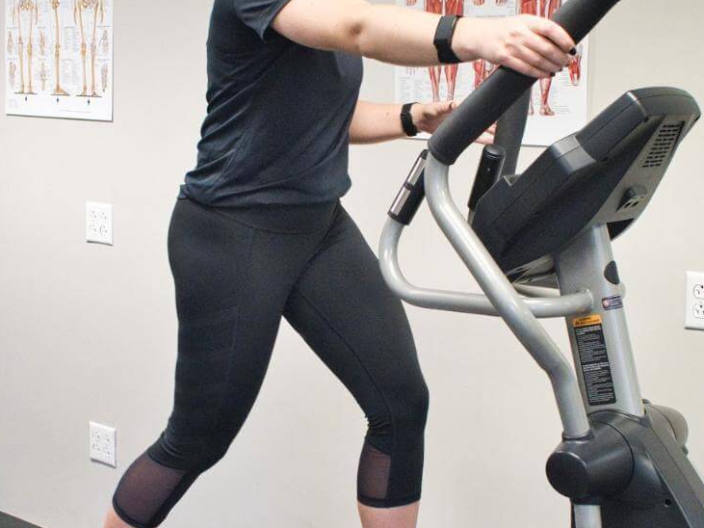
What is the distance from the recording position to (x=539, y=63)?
1.44 metres

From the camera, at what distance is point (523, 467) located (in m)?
2.57

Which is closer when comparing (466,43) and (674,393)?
(466,43)

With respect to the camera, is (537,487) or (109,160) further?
(109,160)

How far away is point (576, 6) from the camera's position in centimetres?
142

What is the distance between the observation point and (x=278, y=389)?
3009mm

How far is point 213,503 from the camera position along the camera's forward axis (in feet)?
10.3

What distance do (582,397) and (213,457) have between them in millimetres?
818

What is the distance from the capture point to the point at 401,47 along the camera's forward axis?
1632 mm

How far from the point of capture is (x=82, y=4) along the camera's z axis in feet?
10.8

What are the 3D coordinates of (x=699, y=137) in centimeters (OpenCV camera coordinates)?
(63, -23, 229)

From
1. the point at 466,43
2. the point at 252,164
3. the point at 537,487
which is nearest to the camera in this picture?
the point at 466,43

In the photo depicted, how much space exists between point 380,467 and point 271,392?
33.4 inches

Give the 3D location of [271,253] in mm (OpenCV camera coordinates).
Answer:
(-136, -17, 2105)

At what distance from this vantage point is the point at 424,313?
271cm

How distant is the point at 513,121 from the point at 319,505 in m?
1.47

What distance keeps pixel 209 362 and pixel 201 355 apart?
0.02 m

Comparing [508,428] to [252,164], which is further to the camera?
[508,428]

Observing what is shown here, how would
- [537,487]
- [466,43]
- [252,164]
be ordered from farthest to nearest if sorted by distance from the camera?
[537,487] → [252,164] → [466,43]

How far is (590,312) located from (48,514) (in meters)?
2.35

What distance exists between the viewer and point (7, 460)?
3.69 m

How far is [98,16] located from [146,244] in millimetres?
608

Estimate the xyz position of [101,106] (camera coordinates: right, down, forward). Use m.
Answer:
(-0.65, -0.41, 3.27)
